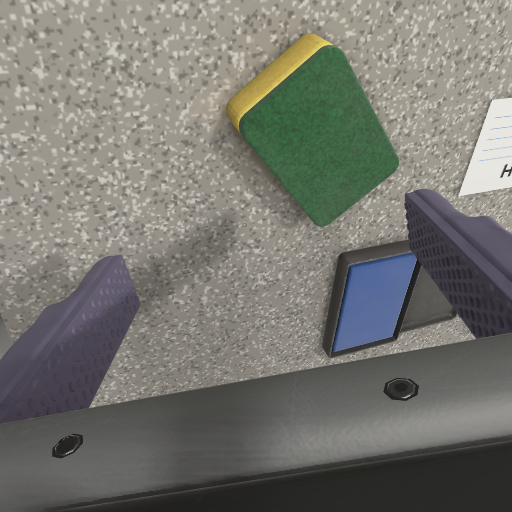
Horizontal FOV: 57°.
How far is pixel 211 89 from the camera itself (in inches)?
9.99

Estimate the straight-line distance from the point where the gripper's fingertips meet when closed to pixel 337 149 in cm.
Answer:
10.8

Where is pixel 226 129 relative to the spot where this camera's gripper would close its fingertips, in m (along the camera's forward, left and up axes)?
(0.085, 0.021, 0.071)

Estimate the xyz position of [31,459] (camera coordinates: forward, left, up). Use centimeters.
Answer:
(7.1, 3.4, -3.1)

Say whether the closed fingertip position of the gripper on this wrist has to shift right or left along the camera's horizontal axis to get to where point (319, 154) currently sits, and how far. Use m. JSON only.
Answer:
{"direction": "right", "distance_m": 0.032}

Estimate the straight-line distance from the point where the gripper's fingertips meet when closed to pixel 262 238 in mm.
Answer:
144

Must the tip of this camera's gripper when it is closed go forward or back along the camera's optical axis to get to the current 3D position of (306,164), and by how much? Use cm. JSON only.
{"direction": "forward", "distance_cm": 7.9}

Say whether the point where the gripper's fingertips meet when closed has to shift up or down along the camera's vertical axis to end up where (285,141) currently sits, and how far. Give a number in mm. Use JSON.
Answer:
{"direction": "up", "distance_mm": 60}

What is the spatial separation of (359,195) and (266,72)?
0.308 feet

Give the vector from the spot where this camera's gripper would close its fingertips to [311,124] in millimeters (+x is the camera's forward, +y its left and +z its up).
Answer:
(65, -26, 68)

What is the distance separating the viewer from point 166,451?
0.216ft

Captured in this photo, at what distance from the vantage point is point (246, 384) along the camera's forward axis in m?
0.075

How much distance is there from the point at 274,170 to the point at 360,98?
0.194 feet

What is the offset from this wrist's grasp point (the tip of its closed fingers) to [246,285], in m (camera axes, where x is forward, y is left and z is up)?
(0.166, 0.011, -0.024)

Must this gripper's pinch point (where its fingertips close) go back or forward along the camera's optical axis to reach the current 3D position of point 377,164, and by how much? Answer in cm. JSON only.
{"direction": "forward", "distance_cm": 9.7}

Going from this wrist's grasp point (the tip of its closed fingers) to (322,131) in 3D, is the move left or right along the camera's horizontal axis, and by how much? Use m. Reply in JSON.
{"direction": "right", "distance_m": 0.033}

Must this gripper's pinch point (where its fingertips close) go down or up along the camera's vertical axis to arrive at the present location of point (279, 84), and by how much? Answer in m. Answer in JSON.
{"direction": "up", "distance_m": 0.085}

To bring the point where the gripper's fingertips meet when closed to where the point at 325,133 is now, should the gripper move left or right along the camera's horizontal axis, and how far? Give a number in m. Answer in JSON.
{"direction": "right", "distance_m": 0.034}

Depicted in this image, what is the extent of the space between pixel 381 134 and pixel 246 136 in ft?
0.270

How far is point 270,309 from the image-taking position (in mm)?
377
